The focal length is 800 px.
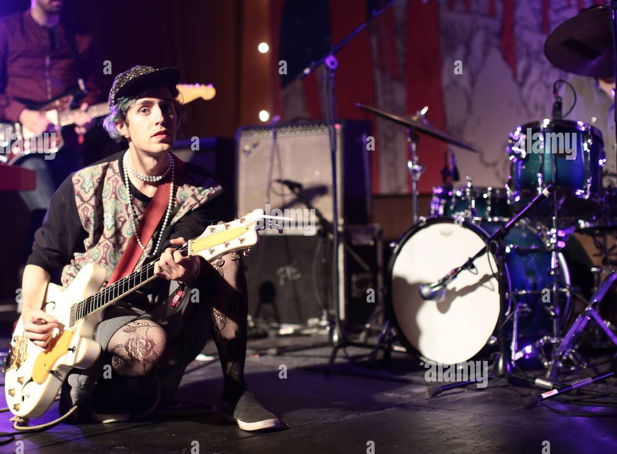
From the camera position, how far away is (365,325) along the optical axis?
19.6 ft

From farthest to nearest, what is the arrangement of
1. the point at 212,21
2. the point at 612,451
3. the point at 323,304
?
the point at 212,21
the point at 323,304
the point at 612,451

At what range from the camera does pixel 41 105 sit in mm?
5383

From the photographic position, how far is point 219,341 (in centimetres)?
330

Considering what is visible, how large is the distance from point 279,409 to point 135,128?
4.50 ft

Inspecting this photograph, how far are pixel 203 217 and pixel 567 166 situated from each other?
6.39ft

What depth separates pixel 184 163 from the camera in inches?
140

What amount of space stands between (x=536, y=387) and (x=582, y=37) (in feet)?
5.64

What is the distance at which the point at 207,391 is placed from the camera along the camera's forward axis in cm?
396

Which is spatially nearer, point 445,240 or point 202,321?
point 202,321

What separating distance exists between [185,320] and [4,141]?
2.84 m

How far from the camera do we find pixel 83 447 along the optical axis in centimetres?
289

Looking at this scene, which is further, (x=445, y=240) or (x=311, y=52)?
(x=311, y=52)

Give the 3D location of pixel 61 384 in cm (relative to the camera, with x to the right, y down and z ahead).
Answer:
(-97, 62, 310)

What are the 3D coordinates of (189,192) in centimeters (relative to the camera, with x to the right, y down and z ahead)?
(-51, -15, 340)

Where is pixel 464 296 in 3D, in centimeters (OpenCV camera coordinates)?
(84, 38, 434)

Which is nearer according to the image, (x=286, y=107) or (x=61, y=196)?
(x=61, y=196)

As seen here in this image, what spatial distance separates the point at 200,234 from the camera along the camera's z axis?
3263 millimetres

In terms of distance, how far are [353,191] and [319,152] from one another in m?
0.40

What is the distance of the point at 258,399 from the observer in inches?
147

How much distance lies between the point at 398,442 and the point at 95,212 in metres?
1.56

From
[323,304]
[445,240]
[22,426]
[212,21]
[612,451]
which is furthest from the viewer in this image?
[212,21]

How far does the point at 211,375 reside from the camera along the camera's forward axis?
4.42 metres
